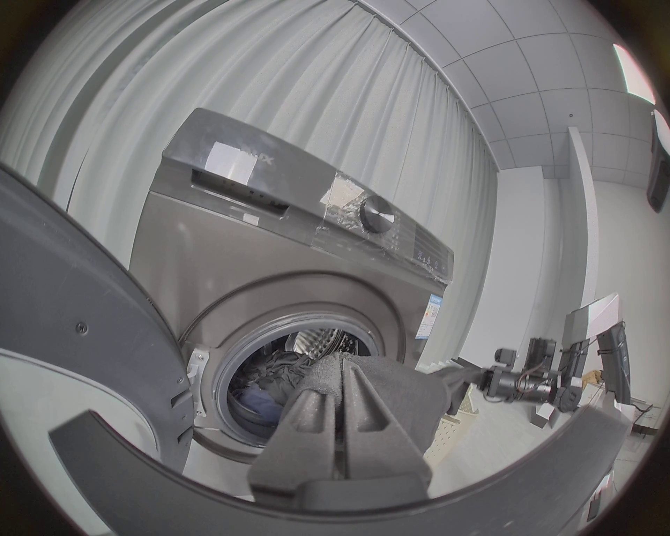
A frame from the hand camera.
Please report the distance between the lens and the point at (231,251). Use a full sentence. The photo places the point at (231,251) at a depth of 19.2 centimetres.
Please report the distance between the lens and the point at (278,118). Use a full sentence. The photo places the point at (278,118) at a depth of 64.2 centimetres.
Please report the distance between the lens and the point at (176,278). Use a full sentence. The photo places the point at (176,278) at a depth of 16.8 centimetres.
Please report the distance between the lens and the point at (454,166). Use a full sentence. The photo places the point at (454,166) at a depth of 131.2 centimetres.
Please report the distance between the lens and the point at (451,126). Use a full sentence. The photo places the point at (451,126) at a depth of 125.4 centimetres.
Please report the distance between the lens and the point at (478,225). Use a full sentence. The photo places the point at (478,225) at a depth of 168.0 centimetres.
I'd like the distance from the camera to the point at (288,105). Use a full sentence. From where the picture was taken, the point at (288,105) is about 64.8 centimetres away.
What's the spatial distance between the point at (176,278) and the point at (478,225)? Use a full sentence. The Euclidean distance from the point at (176,278) to the point at (478,225) measures 241.5 centimetres.
